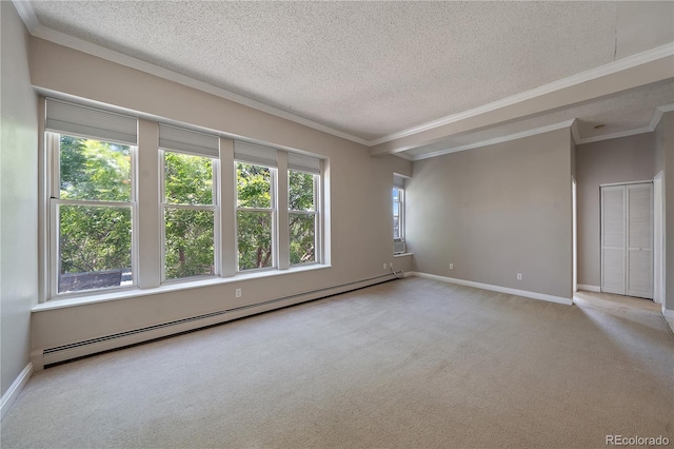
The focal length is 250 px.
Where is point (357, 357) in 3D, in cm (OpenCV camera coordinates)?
(19, 125, 237)

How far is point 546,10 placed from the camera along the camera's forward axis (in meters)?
1.97

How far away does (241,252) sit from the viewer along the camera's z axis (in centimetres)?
364

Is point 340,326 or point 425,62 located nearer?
point 425,62

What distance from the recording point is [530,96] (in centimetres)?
315

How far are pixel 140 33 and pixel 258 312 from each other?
3256 millimetres

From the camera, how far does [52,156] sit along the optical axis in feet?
7.84

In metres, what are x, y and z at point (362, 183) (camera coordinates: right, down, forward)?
(0.52, -0.82, 5.10)

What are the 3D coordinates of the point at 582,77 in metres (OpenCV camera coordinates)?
(2.70, -1.62, 2.78)

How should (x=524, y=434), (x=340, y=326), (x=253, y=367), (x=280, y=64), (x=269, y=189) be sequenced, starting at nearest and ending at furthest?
(x=524, y=434), (x=253, y=367), (x=280, y=64), (x=340, y=326), (x=269, y=189)

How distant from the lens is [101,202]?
2.58m

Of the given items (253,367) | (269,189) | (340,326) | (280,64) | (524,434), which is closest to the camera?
(524,434)

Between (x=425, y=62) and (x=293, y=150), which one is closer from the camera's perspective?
(x=425, y=62)

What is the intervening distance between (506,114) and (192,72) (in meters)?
3.90

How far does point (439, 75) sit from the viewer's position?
9.27 feet

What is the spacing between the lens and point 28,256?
2.05m

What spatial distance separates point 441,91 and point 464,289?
360 cm

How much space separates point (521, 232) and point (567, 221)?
2.14 feet

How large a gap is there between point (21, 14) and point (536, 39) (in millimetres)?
4239

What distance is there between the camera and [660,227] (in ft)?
12.4

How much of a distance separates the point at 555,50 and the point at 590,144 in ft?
12.2

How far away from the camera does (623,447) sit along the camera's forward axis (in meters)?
1.42

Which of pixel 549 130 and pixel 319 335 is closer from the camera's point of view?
pixel 319 335
